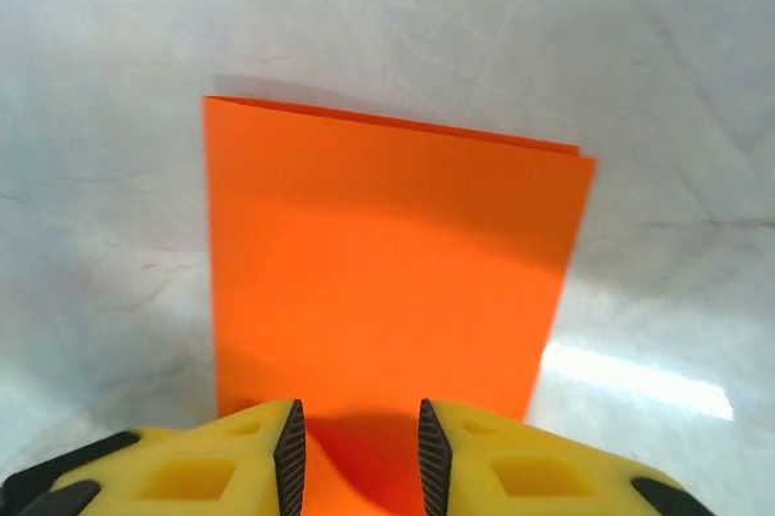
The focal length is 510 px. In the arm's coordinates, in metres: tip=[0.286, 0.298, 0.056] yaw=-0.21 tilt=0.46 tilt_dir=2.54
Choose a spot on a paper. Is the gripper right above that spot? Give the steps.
Paper: pixel (385, 296)
Where the gripper would land: (435, 317)
Offset right in the image ≈ -0.014 m
Offset up in the image ≈ 0.003 m
Image right, in the arm's axes = (cos(yaw), sin(yaw)) = (cos(-0.21), sin(-0.21)) = (0.978, -0.208)
Image up, in the arm's axes = (-sin(yaw), cos(yaw)) = (0.208, 0.978)
Move = offset right × image right + offset up × image up = -0.014 × (0.978, -0.208) + 0.003 × (0.208, 0.978) = (-0.013, 0.006) m
Goal = tip + move = (0.286, 0.298) + (-0.013, 0.006) = (0.273, 0.304) m
Distance to move = √((-0.013)² + 0.006²) = 0.014 m
Lined up (within 0.02 m)? 0.014 < 0.02, so yes
